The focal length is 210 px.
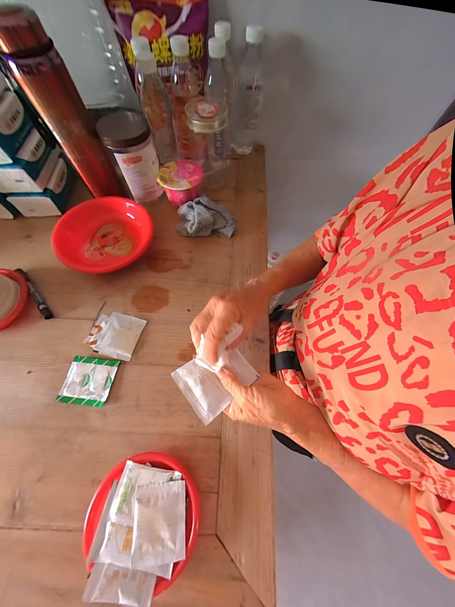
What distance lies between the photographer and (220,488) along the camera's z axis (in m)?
0.308

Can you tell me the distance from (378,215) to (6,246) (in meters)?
0.706

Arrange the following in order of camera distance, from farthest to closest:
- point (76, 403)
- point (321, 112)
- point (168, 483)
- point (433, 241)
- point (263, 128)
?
point (321, 112), point (263, 128), point (76, 403), point (168, 483), point (433, 241)

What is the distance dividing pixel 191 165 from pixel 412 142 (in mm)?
971

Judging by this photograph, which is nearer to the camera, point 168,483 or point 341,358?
point 341,358

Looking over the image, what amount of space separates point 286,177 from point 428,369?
2.715ft

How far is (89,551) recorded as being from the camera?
256mm

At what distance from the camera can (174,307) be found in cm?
41.5

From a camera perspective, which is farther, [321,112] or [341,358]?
[321,112]

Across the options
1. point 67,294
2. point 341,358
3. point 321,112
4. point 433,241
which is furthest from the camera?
point 321,112

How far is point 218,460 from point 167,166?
587mm

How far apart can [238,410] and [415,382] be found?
0.181 metres

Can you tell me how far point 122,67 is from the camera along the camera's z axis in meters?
0.455

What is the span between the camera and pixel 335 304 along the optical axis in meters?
0.255

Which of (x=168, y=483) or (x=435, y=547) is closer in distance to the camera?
(x=435, y=547)

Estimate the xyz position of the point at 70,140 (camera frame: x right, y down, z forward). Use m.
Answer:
(-0.286, -0.297, 0.376)

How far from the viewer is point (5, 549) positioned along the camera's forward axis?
27.1cm

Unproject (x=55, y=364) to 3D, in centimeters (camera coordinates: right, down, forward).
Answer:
(-30.2, 10.7, 36.4)

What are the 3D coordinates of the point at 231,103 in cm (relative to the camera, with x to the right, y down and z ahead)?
(1.0, -47.5, 49.0)

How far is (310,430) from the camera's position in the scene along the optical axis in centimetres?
24.5

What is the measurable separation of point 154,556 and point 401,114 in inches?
54.13

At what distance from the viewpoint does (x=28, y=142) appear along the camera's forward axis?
40.5 cm

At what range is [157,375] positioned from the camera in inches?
14.31
